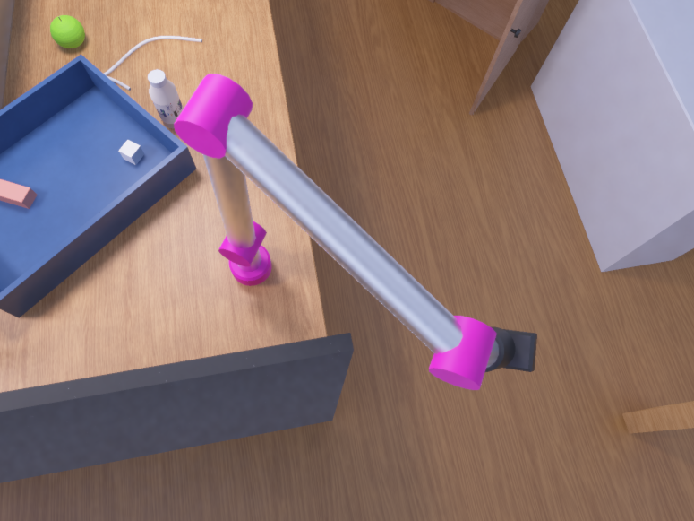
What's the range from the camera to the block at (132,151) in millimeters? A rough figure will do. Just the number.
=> 967
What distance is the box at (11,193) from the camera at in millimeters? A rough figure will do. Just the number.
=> 926
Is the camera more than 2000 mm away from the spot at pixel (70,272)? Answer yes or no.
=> No
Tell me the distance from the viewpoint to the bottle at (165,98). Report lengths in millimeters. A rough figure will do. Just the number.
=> 945
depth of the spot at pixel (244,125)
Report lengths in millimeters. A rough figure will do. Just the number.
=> 497
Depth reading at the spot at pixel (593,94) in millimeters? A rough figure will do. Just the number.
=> 1672
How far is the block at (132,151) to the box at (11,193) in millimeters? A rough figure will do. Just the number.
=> 220
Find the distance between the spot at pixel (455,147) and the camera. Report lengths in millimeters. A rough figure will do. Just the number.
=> 1938
